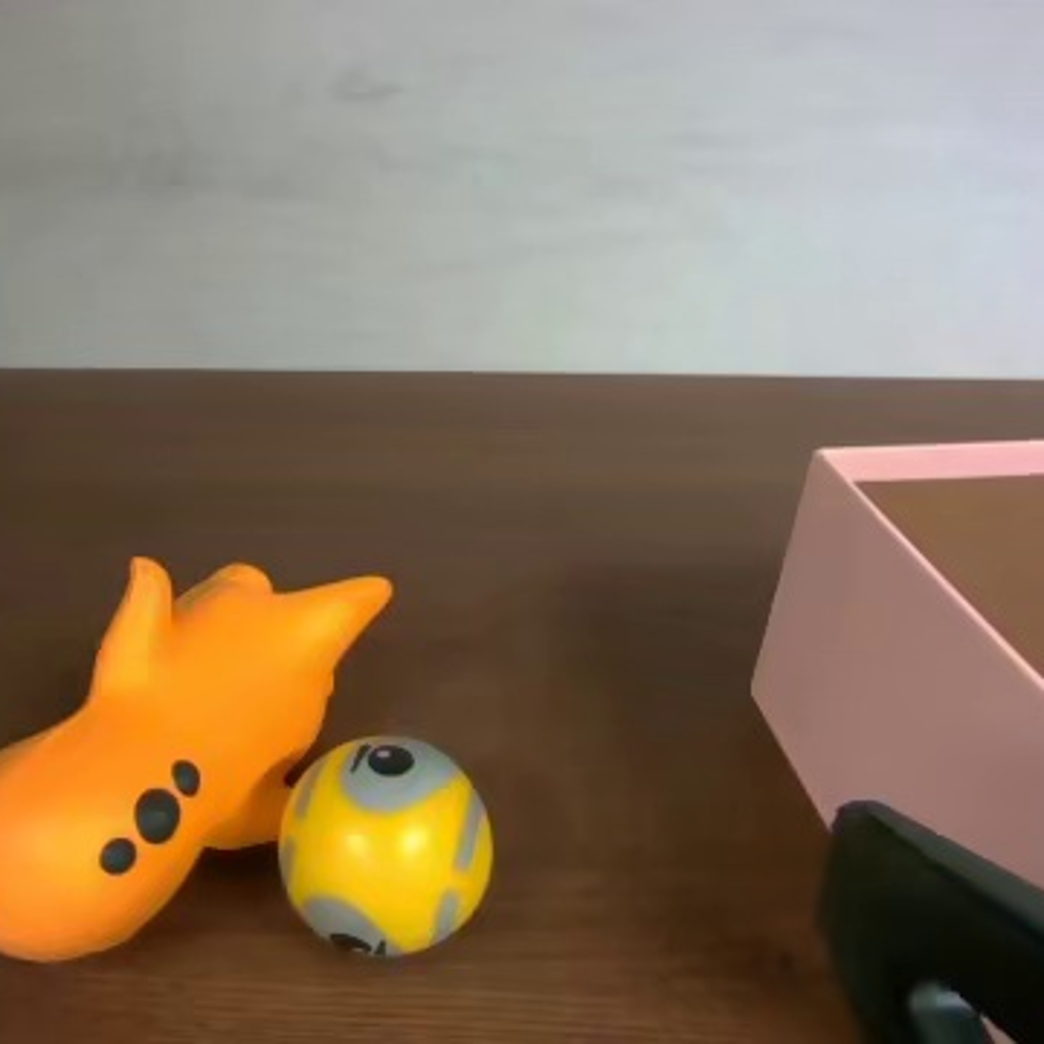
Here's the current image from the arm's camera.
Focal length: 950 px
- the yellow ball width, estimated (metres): 0.056
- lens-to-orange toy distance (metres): 0.249
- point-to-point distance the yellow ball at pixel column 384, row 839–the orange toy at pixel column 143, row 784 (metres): 0.066
